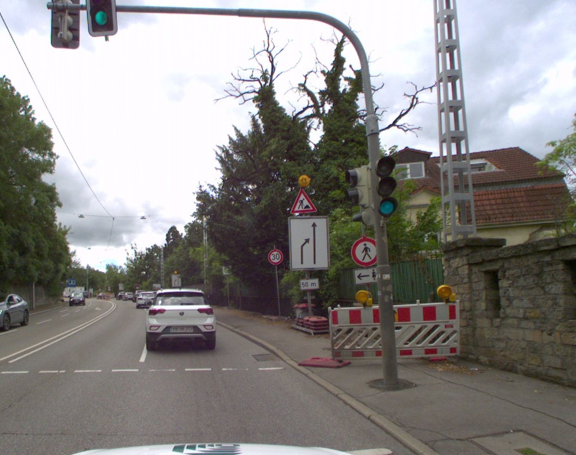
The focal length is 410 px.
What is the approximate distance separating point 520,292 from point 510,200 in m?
19.8

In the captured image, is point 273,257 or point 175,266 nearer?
point 273,257

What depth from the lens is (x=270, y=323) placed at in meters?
15.5

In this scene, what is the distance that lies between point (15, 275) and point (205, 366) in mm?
26455

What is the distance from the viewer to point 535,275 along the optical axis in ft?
21.0

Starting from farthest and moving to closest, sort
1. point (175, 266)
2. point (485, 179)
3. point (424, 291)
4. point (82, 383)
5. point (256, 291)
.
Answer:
1. point (175, 266)
2. point (485, 179)
3. point (256, 291)
4. point (424, 291)
5. point (82, 383)

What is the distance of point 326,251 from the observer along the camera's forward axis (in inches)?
523

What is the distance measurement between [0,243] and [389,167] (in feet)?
82.1

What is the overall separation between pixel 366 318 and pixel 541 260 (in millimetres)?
2620

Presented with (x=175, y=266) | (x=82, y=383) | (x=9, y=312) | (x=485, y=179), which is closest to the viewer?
(x=82, y=383)

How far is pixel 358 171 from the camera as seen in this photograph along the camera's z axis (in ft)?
22.1

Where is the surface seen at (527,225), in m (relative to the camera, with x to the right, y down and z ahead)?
(11.53, 0.13, 23.88)

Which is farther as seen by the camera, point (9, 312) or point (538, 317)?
point (9, 312)

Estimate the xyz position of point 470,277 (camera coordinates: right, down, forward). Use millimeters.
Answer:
(2896, 877, 7588)

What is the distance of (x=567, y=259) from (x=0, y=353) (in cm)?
1120

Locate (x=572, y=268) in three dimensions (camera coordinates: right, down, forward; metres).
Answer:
(3.47, 0.57, 6.07)

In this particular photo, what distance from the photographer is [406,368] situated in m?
7.01

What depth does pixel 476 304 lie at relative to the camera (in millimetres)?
7397

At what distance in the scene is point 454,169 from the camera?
30.0ft

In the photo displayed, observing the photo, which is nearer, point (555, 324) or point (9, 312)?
point (555, 324)

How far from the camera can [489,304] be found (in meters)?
7.22

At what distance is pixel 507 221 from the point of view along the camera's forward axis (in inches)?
926

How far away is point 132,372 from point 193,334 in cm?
238
